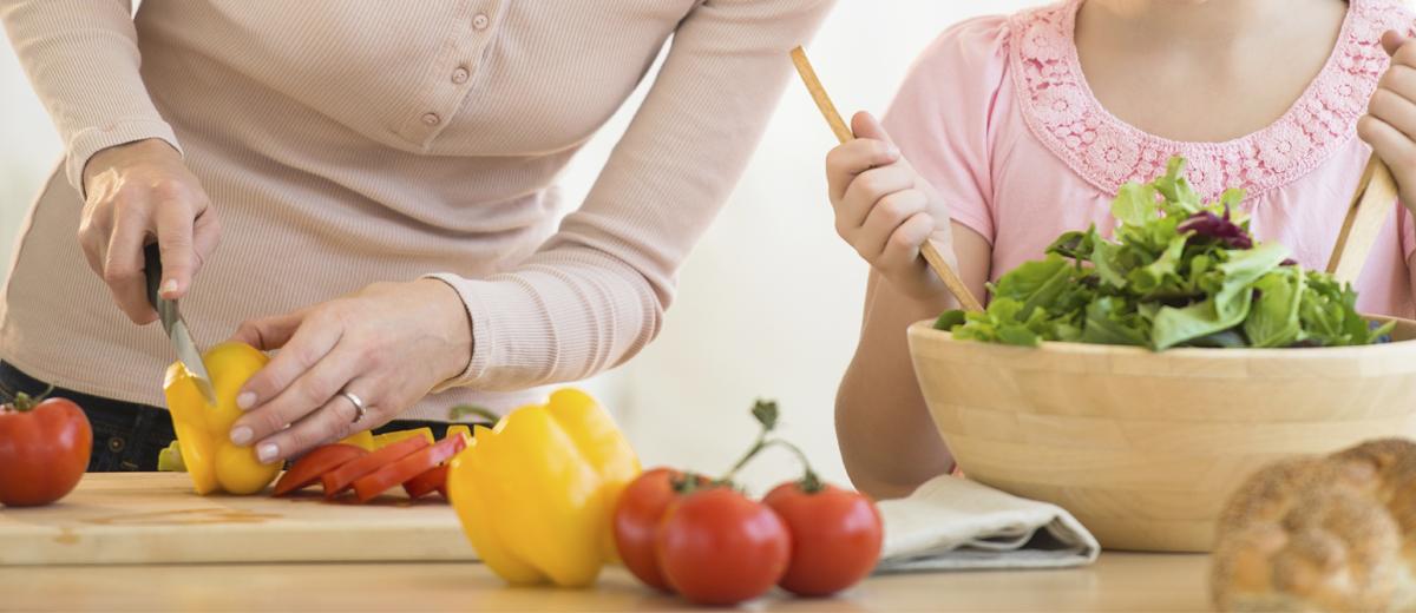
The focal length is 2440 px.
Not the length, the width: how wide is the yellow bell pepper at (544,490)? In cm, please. I'd put it at 8.9 centimeters.
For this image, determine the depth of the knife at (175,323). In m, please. Its depth is about 1.581 meters.
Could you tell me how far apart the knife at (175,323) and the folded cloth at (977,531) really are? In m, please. Looks like 0.561 meters.
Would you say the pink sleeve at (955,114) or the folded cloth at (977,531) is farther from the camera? the pink sleeve
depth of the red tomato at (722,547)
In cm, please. The camera is 122.2 centimeters from the red tomato at (722,547).
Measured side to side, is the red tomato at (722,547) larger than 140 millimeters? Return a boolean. false
